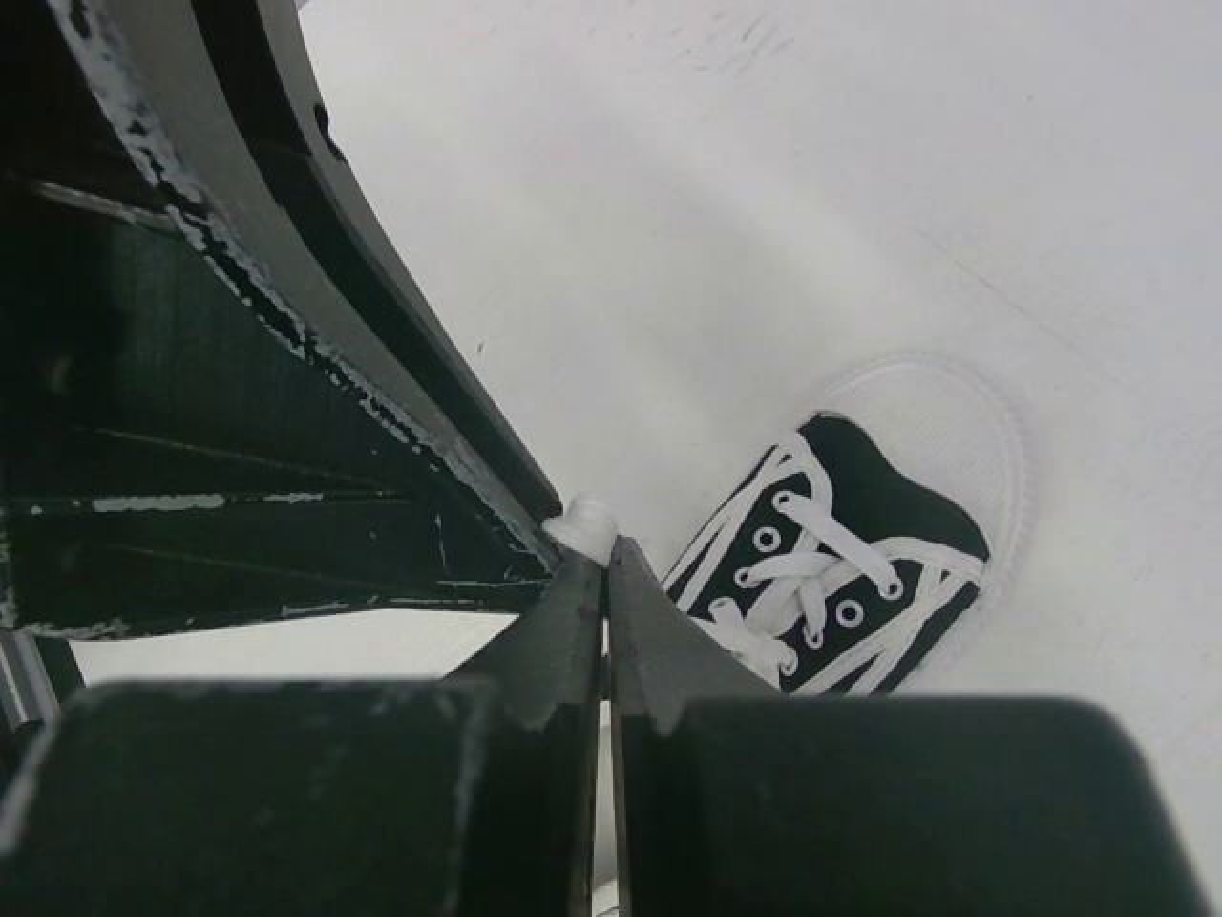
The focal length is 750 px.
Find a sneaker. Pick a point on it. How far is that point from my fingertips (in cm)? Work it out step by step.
Where the fingertips would meet: at (606, 556), depth ≈ 14.9 cm
Sneaker: at (842, 562), depth ≈ 23.8 cm
Forward = object depth - fingertip depth = 23.8 - 14.9 = 8.9 cm
Right of the fingertips ≈ 7.5 cm
Down from the fingertips ≈ 1.3 cm
Straight-line distance = √(forward² + right² + down²) = √(8.9² + 7.5² + 1.3²) = 11.7 cm
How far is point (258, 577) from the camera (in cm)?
11.6
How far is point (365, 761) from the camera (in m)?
0.031
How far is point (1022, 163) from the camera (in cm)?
30.3
